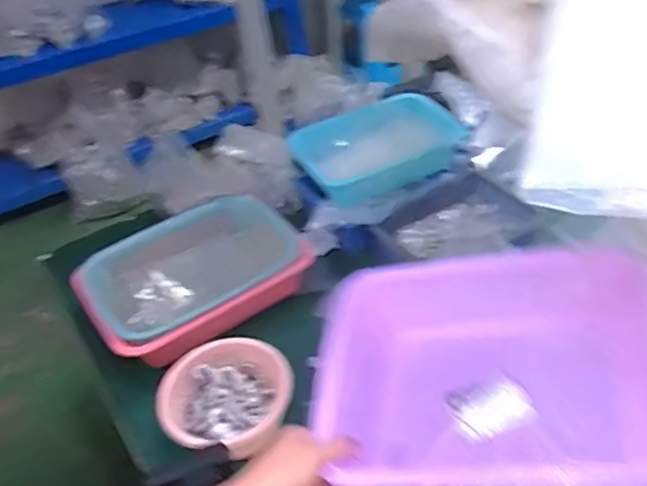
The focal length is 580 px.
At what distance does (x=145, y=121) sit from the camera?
223.3 cm

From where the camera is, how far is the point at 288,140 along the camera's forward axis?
102.4 cm

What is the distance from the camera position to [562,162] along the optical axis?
0.58 m

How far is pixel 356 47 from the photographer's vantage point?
230.8cm

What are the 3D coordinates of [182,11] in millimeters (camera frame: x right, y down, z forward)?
(-471, -782, 2019)

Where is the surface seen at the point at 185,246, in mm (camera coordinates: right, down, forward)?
(-211, 5, 916)

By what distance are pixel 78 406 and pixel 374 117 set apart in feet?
4.38

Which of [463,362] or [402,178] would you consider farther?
[402,178]

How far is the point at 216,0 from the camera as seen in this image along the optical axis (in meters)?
2.03

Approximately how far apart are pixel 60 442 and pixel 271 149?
4.181 ft

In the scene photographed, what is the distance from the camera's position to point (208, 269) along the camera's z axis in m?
0.97

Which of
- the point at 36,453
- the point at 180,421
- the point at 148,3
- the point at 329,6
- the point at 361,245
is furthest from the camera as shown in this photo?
the point at 329,6

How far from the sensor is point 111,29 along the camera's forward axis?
194.4 centimetres

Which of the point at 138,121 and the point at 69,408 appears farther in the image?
the point at 138,121

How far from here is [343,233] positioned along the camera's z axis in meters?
0.94

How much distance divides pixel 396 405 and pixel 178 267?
469 mm

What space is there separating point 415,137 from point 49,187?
150.8 centimetres

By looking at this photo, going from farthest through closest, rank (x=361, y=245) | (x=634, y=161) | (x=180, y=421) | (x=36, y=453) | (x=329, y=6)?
(x=329, y=6) → (x=36, y=453) → (x=361, y=245) → (x=180, y=421) → (x=634, y=161)

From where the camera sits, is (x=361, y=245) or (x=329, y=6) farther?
(x=329, y=6)

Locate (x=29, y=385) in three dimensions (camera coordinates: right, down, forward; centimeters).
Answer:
(-87.8, 43.0, 182.3)

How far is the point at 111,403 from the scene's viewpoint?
1.85 meters

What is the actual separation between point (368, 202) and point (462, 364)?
41.7 cm

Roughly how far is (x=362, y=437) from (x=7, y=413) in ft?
5.26
